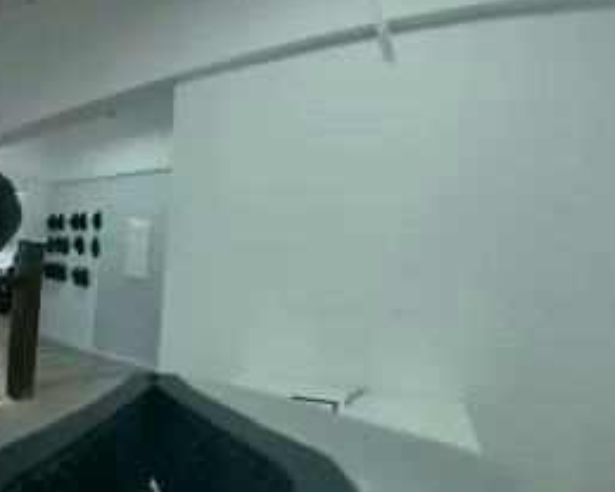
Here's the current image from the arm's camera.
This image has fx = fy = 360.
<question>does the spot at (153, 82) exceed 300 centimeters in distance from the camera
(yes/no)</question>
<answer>no</answer>
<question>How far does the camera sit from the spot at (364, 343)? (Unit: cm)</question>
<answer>approximately 125.7 centimeters</answer>
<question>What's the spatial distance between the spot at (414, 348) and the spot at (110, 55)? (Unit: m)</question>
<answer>approximately 1.979 meters</answer>
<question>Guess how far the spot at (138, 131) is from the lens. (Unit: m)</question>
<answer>approximately 3.446 meters</answer>
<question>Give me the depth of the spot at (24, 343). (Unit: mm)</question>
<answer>approximately 1735 millimeters</answer>
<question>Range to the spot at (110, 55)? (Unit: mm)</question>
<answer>approximately 1597 millimeters</answer>
